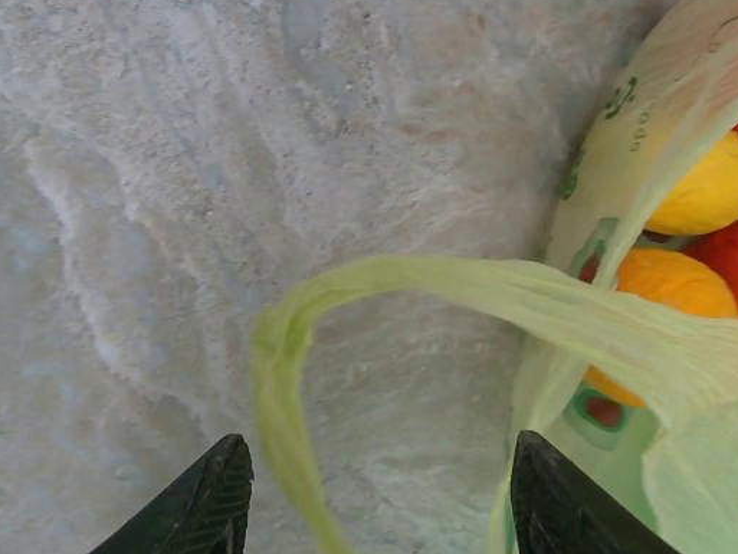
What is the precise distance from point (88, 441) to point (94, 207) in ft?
0.223

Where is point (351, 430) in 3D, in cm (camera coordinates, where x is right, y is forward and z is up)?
(-0.7, 21.7, -5.9)

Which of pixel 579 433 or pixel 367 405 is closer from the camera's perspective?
pixel 579 433

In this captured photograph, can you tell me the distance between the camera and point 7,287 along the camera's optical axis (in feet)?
0.482

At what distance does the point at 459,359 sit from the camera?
0.793 feet

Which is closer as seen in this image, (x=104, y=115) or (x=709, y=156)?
(x=104, y=115)

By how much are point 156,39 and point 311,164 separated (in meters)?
0.060

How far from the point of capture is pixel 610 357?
15.1cm

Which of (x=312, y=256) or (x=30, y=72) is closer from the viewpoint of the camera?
(x=30, y=72)

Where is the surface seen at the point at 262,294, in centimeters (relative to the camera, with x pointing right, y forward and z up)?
(-3.5, 18.7, -0.6)

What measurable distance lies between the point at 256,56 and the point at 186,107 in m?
0.028

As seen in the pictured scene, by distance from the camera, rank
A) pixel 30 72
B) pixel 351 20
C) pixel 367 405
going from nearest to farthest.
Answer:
pixel 30 72, pixel 351 20, pixel 367 405

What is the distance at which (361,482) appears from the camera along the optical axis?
22.4cm

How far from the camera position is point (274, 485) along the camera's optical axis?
20.1 cm

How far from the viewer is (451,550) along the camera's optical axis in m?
0.260

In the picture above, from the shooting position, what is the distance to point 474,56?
21.8 centimetres

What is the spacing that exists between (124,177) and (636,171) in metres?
0.161

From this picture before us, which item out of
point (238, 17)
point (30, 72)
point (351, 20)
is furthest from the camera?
point (351, 20)

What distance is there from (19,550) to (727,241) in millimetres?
316

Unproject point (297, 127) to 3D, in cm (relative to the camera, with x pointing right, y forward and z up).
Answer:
(-2.4, 18.3, 4.9)

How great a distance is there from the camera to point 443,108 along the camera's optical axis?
0.214 meters

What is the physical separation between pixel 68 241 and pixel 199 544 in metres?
0.111

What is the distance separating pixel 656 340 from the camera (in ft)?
0.497
